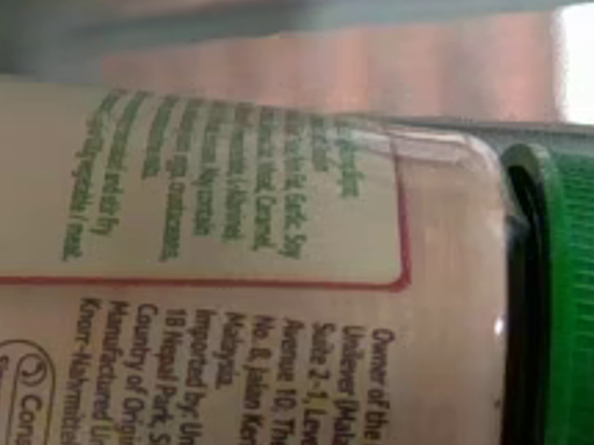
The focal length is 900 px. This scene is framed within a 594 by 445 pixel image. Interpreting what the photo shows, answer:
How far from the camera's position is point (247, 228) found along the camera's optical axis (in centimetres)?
7.0

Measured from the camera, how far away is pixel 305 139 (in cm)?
8.0

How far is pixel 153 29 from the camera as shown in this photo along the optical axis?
0.293 metres

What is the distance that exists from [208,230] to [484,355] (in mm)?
23

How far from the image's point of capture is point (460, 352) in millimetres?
66

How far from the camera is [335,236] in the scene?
0.071 metres

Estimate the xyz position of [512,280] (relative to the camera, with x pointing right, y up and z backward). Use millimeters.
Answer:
(17, -5, -72)

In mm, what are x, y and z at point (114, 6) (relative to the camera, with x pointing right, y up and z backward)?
(-59, 68, -288)

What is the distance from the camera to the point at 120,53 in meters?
0.292

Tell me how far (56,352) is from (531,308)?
0.120 feet

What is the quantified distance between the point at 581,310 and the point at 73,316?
0.038m

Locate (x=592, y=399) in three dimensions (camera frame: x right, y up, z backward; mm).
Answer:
(21, -13, -66)

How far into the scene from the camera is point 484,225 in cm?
7.3

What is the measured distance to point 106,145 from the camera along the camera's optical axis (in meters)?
0.076

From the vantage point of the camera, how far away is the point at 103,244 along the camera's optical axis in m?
0.069
